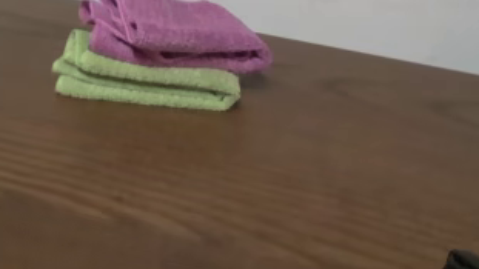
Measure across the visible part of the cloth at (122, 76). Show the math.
Actual size ≈ 15.7 cm
Endpoints: (59, 58), (229, 107)
Apparent size = √((229 − 59)² + (107 − 58)²) = 177 px
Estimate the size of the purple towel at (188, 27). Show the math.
Actual size ≈ 15.5 cm
Endpoints: (82, 19), (254, 33)
Apparent size = √((254 − 82)² + (33 − 19)²) = 173 px
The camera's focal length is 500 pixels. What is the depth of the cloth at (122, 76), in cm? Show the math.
Depth = focal length × actual size / apparent size = 500 × 15.7 / 177 = 44.4 cm
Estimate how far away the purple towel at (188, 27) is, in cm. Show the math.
Depth = focal length × actual size / apparent size = 500 × 15.5 / 173 = 44.8 cm
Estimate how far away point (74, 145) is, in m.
0.39
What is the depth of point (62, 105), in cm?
43.5
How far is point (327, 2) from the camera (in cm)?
62.2
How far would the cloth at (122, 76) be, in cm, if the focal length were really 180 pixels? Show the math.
Depth = focal length × actual size / apparent size = 180 × 15.7 / 177 = 16.0 cm
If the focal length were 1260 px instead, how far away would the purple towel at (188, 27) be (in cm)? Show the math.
Depth = focal length × actual size / apparent size = 1260 × 15.5 / 173 = 112.9 cm
